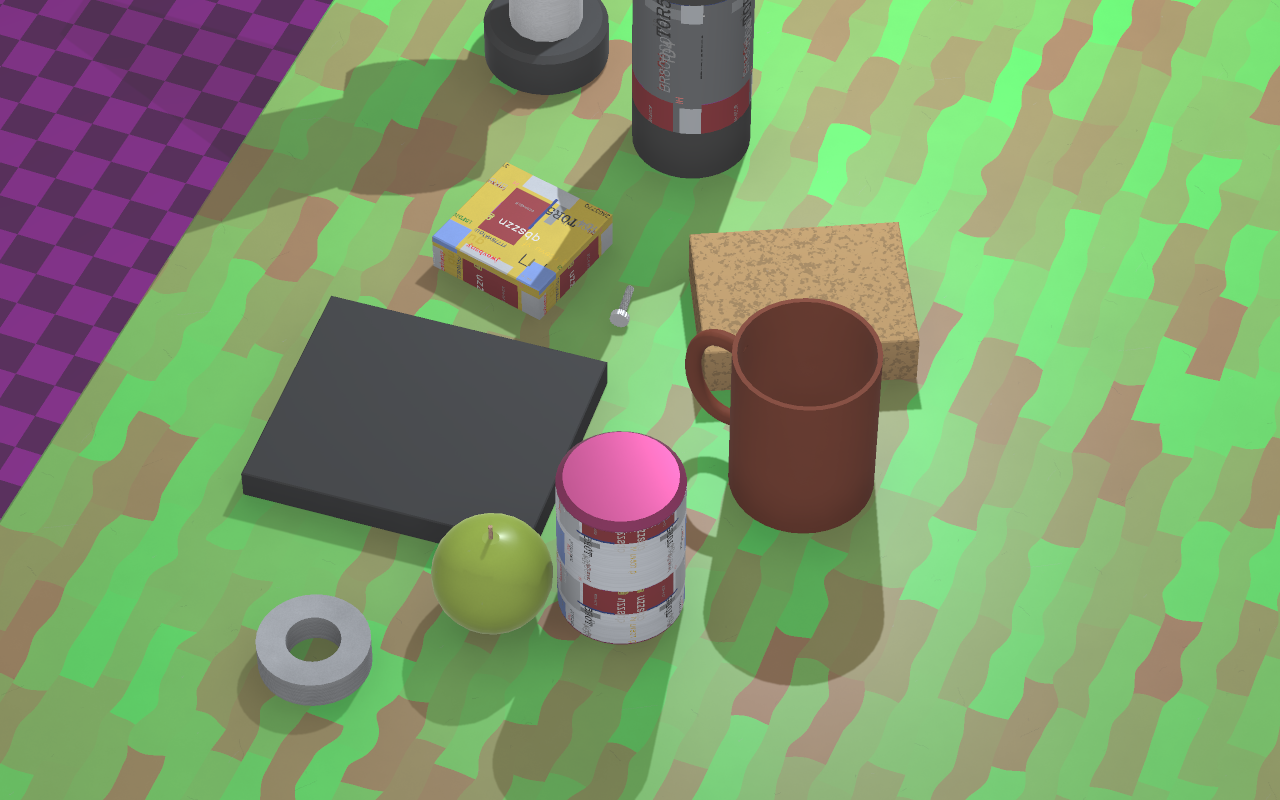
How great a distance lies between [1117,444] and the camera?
2441 millimetres

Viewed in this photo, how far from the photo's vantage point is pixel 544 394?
243.9 cm

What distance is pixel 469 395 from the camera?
7.999 feet

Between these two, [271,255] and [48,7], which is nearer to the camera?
[271,255]

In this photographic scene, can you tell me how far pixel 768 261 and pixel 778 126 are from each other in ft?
0.517

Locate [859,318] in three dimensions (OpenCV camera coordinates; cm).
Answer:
(12.7, -4.7, 235.9)

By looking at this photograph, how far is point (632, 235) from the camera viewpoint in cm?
255.4

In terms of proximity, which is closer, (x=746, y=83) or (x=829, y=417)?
(x=829, y=417)

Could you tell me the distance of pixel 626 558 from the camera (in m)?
2.275

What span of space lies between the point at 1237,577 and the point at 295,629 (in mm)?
549

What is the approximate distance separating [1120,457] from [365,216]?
0.502 meters

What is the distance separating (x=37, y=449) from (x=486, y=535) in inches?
45.01

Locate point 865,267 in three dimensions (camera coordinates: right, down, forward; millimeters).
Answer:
(138, -81, 2487)

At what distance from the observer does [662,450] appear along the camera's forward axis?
229.2 centimetres

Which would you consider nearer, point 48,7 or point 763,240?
point 763,240

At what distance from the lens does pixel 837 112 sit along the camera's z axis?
8.619 ft

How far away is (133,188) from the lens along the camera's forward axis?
357.4 centimetres
